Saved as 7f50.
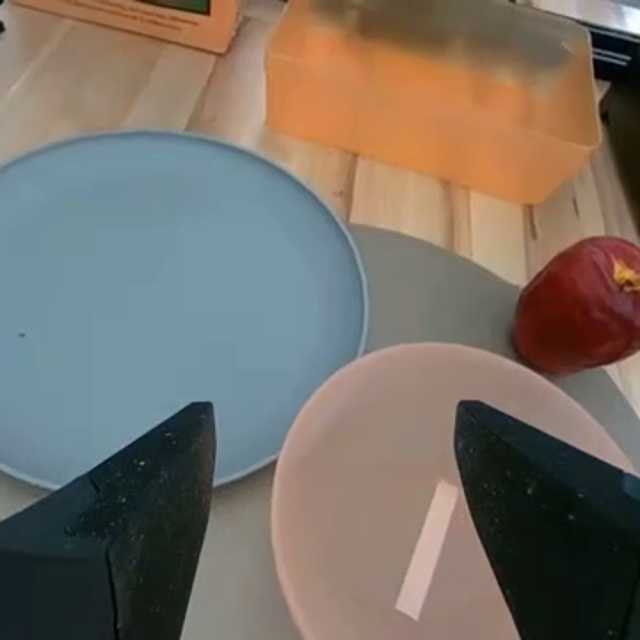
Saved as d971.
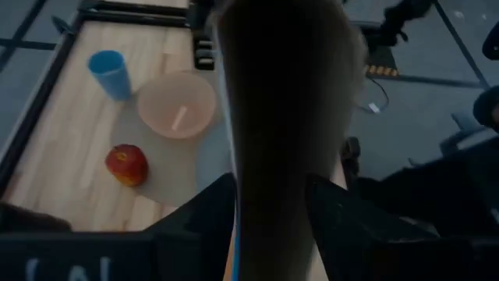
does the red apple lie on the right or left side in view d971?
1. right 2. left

2

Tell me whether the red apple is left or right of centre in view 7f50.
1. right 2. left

1

